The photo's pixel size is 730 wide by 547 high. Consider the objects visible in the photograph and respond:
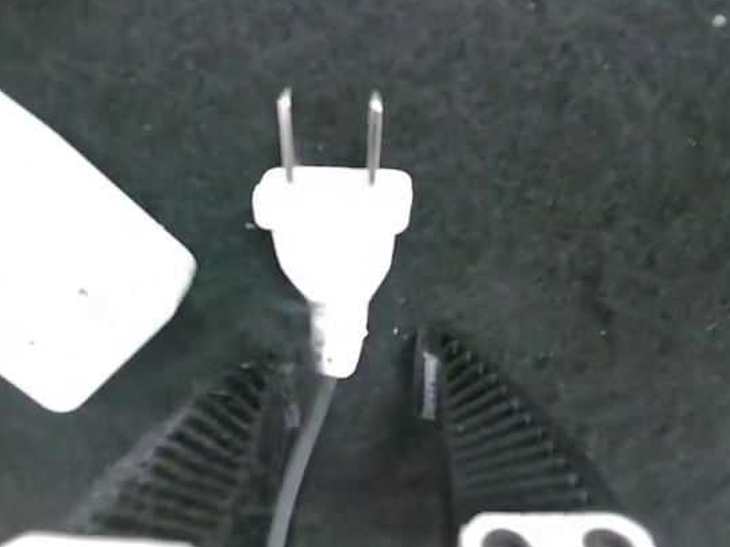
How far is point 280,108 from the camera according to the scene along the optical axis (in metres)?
0.10

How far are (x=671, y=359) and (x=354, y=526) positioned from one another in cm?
7.4

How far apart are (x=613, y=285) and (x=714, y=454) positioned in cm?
4.8

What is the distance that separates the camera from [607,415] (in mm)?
124

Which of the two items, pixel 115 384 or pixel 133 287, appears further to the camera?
pixel 115 384

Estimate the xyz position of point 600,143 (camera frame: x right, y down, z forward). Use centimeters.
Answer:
(3.9, -2.2, 10.2)

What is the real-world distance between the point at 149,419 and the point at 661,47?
0.11 metres

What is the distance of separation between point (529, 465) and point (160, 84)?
3.19 inches

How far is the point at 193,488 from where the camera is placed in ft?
0.27

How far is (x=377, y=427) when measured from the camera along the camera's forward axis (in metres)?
0.12

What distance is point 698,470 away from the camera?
131mm

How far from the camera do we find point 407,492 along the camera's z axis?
0.13 metres

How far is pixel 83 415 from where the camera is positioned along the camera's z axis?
0.393ft

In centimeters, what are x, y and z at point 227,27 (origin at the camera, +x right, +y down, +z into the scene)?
(-2.1, -3.7, 9.3)

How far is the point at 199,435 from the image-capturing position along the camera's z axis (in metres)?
0.09

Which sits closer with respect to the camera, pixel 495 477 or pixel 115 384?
pixel 495 477

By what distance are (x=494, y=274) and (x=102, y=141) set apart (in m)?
0.07

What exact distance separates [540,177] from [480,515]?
2.17 inches

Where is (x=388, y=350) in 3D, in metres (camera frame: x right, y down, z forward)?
(0.005, 0.015, 0.117)

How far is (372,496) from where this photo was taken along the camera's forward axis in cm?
13.1
